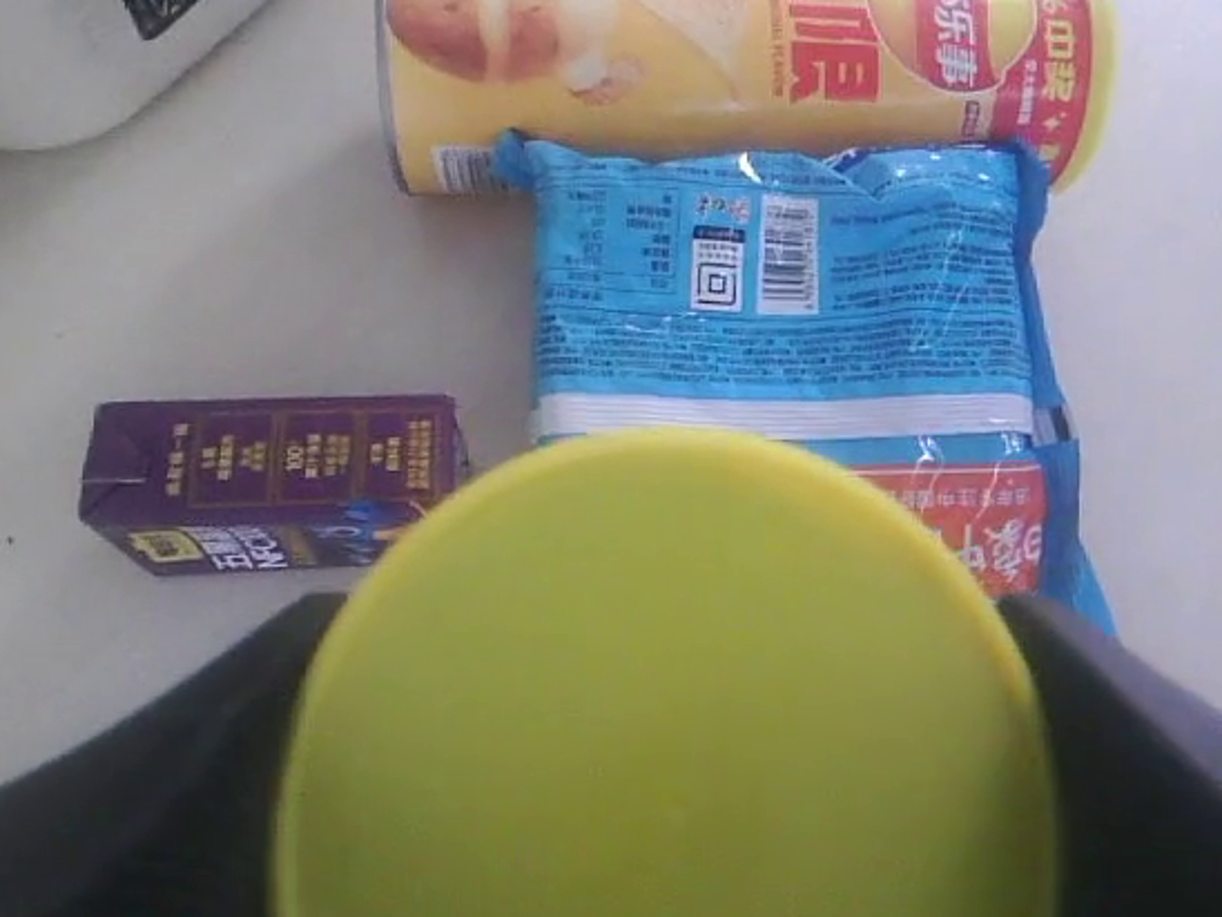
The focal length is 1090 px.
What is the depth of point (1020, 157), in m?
0.324
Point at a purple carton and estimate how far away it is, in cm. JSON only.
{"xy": [199, 487], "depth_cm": 26.8}
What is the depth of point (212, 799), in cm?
8.6
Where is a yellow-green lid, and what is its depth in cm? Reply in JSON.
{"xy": [672, 728], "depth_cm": 10.1}
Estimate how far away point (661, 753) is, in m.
0.101
